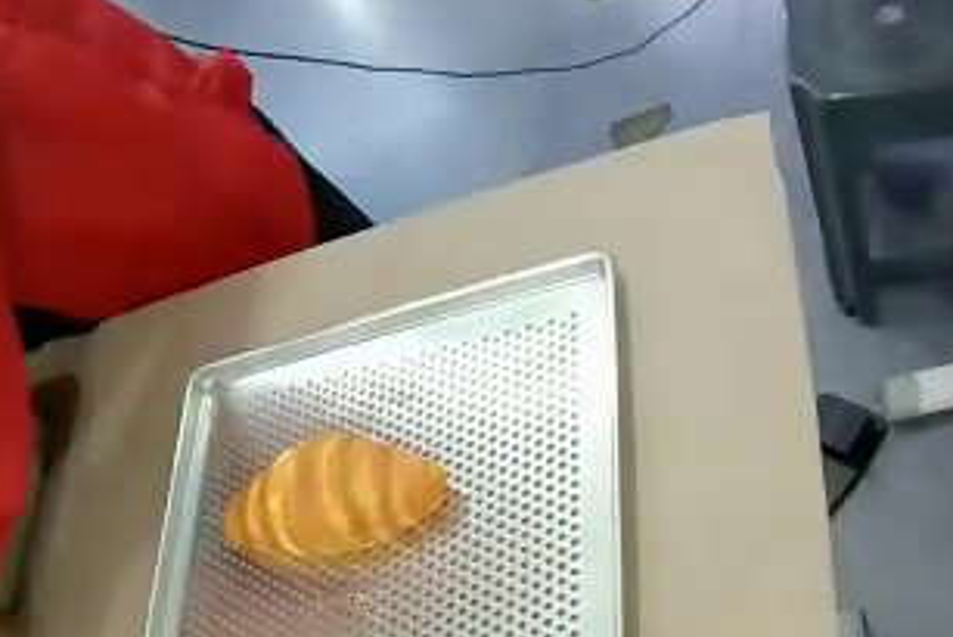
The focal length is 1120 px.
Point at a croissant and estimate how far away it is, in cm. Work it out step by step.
Pixel: (343, 495)
Edge pixels: (318, 436), (347, 554)
Size in pixels = √((347 − 318)² + (554 − 436)²) = 122 px
Physical size ≈ 6.7 cm
Distance = focal length × physical size / size in pixels = 1120 × 6.7 / 122 = 61.5 cm
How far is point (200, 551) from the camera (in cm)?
69.6
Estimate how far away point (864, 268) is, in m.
1.394
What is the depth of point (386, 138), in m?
2.217
